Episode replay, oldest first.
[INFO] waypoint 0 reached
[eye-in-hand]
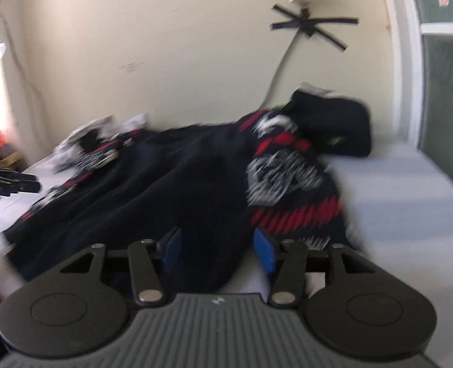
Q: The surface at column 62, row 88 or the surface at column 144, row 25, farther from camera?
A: The surface at column 62, row 88
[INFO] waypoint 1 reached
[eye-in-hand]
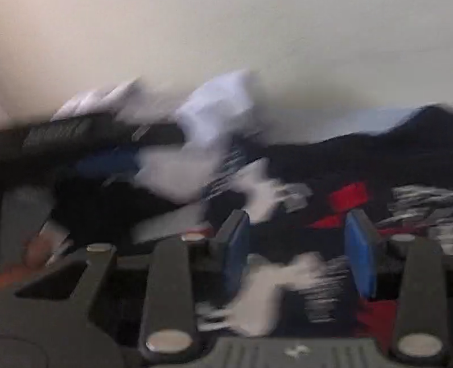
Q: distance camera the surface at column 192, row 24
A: 36 cm
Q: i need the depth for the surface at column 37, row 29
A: 51 cm
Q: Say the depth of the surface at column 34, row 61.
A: 56 cm
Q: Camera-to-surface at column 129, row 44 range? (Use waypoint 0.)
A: 46 cm
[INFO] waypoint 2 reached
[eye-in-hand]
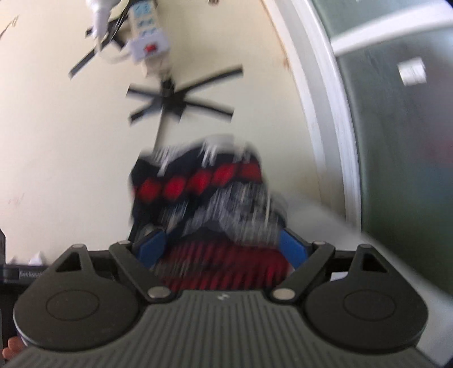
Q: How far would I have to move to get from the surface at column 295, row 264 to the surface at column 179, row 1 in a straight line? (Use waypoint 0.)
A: 58 cm
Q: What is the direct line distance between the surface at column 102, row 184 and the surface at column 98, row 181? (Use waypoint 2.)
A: 1 cm
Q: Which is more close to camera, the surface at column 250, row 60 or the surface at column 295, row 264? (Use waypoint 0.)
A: The surface at column 295, row 264
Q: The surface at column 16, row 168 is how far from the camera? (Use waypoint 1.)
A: 20 cm
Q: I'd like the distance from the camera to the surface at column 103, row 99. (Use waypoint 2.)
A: 27 cm
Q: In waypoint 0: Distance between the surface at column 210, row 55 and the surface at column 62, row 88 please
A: 55 cm
